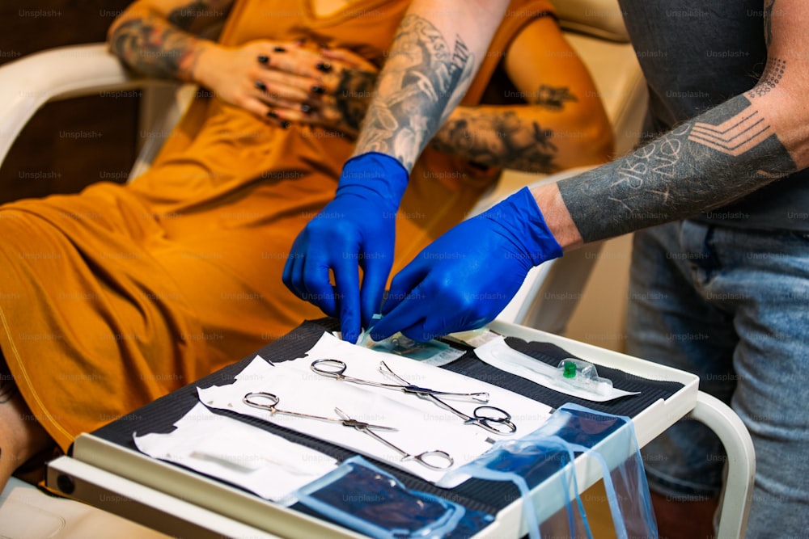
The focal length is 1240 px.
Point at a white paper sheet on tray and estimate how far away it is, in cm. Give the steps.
Location: (374, 406)
Opposite edges: (200, 389), (540, 425)
Apparent size = sqrt((540 - 200)^2 + (425 - 389)^2) = 342 px
Real size: about 27.7 cm
Depth = focal length * real size / apparent size = 1240 * 27.7 / 342 = 100.4 cm
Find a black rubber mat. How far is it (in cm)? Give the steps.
Location: (465, 367)
Opposite edges: (97, 431), (679, 387)
Apparent size = sqrt((679 - 97)^2 + (431 - 387)^2) = 584 px
Real size: about 48.3 cm
Depth = focal length * real size / apparent size = 1240 * 48.3 / 584 = 102.6 cm
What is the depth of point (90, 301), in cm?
130.4
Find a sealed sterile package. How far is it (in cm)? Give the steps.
Location: (549, 374)
Opposite edges: (475, 348), (637, 393)
Apparent size = sqrt((637 - 475)^2 + (393 - 348)^2) = 168 px
Real size: about 14.6 cm
Depth = focal length * real size / apparent size = 1240 * 14.6 / 168 = 107.8 cm
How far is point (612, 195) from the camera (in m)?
1.157
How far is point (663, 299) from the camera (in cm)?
146.7
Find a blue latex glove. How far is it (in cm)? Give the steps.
Location: (351, 242)
Opposite edges: (327, 313), (380, 153)
Apparent size = sqrt((380 - 327)^2 + (313 - 153)^2) = 169 px
Real size: about 16.9 cm
Depth = focal length * real size / apparent size = 1240 * 16.9 / 169 = 124.0 cm
